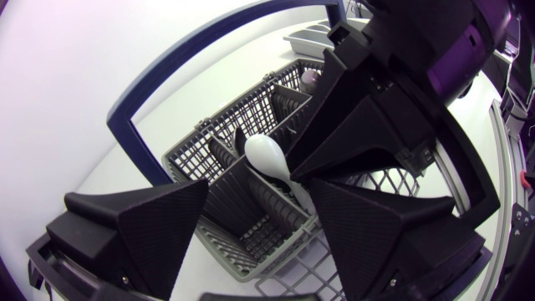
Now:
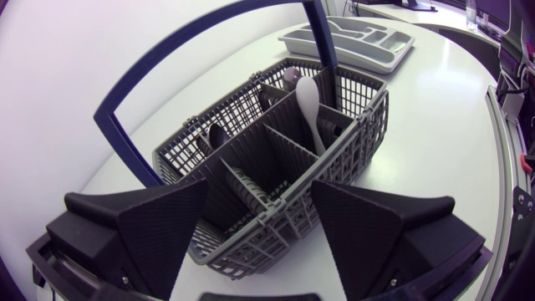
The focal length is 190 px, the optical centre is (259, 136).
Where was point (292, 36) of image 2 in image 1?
[298, 36]
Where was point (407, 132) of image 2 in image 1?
hidden
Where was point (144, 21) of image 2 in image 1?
[143, 14]
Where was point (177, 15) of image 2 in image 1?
[178, 9]
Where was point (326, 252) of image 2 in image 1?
hidden
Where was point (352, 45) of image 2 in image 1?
hidden
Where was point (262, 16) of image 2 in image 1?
hidden
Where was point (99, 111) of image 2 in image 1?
moved
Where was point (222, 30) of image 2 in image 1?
hidden
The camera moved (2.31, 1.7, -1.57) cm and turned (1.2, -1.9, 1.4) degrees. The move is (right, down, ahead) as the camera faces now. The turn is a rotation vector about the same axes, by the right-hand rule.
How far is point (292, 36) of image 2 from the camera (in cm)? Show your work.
Match in image 1: (298, 36)
Lens distortion: too large to triangulate
Depth by eye: about 54.9 cm
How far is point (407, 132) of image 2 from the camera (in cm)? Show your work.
Match in image 1: hidden, so can't triangulate
Depth by eye: about 22.9 cm
